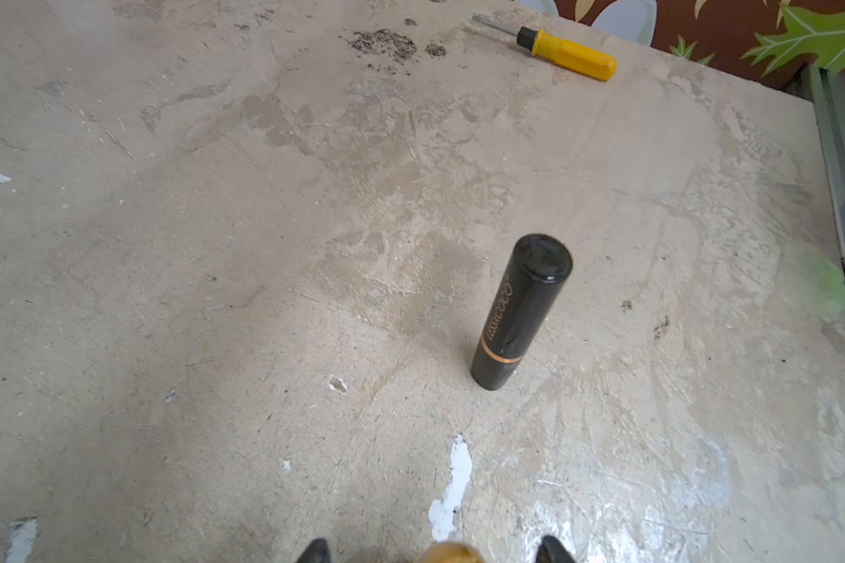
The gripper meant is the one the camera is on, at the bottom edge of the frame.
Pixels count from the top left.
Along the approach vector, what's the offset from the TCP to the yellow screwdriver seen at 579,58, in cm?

The approach depth from the fingertips to the yellow screwdriver seen at 579,58 is about 34.6 centimetres.

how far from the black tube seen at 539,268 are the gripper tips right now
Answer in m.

Straight-line range from the fingertips to the black tube seen at 539,268: 0.084 metres.

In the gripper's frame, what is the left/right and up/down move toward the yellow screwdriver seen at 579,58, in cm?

To line the gripper up with the yellow screwdriver seen at 579,58 in its own frame, it should move 12.2 centimetres to the right and 13.3 centimetres up.

